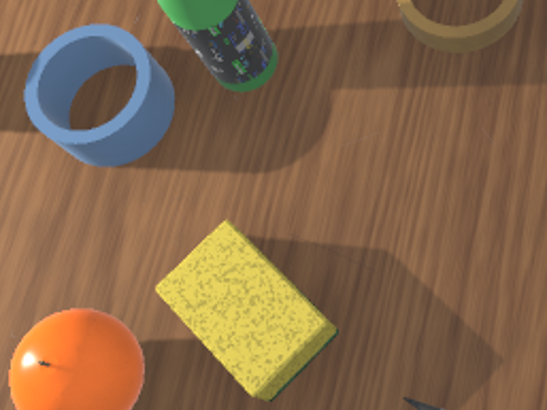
| the sponge at (x=247, y=311) depth (from camera) | 59.6 cm |
| more remote of pixel (x=88, y=73) and pixel (x=81, y=317) | Pixel (x=88, y=73) |
| viewer distance to pixel (x=120, y=398) | 59.3 cm |
| depth to pixel (x=71, y=351) | 58.3 cm |
| depth at pixel (x=207, y=323) | 60.1 cm |
| distance between pixel (x=71, y=351) and the sponge at (x=247, y=311) | 11.0 cm |
| pixel (x=133, y=347) camera distance | 60.6 cm |
| range to pixel (x=228, y=37) | 61.9 cm |
